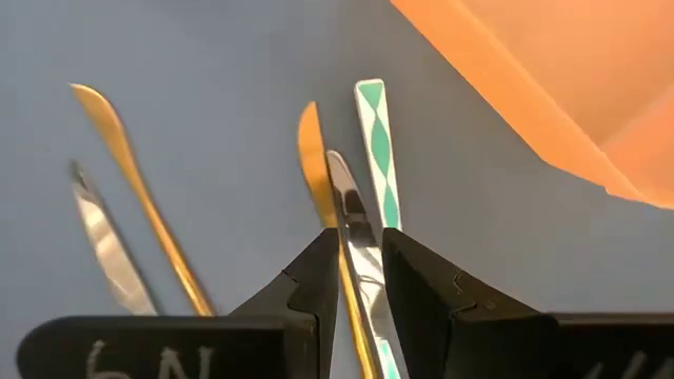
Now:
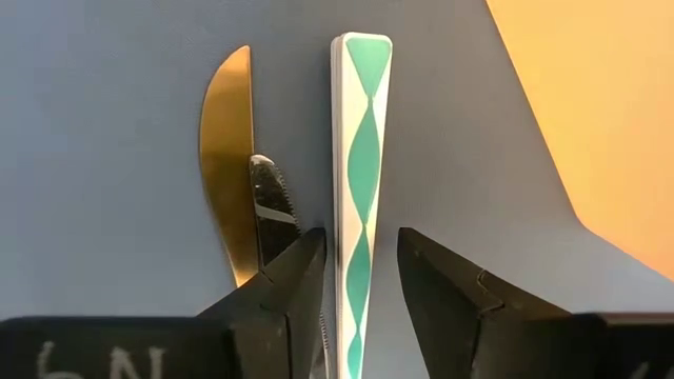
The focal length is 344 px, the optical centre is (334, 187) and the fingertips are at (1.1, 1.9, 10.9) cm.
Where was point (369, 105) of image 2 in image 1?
[375, 115]
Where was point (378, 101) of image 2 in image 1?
[380, 112]
